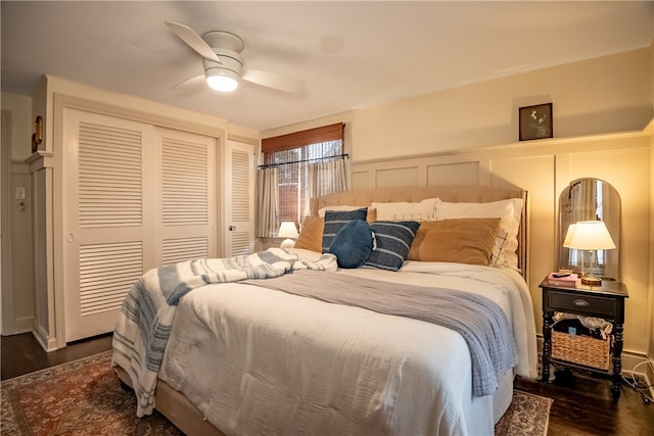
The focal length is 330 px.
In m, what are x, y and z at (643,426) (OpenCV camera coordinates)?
(1.69, 1.11, 1.76)

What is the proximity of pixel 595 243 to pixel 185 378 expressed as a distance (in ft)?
8.17

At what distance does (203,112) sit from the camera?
12.8 feet

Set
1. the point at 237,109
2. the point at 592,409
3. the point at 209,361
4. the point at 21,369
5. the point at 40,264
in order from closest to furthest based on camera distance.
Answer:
the point at 209,361, the point at 592,409, the point at 21,369, the point at 40,264, the point at 237,109

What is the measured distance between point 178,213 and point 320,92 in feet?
6.84

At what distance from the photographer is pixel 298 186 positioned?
4238 mm

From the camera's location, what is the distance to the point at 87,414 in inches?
75.7

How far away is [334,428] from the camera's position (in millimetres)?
1062

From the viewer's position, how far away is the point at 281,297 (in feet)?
5.02

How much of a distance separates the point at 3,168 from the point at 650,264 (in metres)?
5.40

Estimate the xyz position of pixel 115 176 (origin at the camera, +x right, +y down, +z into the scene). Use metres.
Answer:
(-2.08, -0.41, 3.25)

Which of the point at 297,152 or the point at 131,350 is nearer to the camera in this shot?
the point at 131,350

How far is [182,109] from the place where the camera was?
3746 millimetres

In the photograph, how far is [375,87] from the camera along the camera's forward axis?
3080 millimetres

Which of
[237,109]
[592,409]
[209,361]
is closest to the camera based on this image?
[209,361]

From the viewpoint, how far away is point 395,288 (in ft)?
5.46

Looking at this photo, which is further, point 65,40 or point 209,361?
point 65,40

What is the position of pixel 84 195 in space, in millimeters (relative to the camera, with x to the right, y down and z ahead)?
(-2249, -208, 3049)

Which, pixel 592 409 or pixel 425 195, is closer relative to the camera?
pixel 592 409

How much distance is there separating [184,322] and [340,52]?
2060 mm

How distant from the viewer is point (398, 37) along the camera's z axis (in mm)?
2201

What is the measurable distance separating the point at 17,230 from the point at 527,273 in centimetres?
468

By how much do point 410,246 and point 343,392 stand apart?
1587 mm
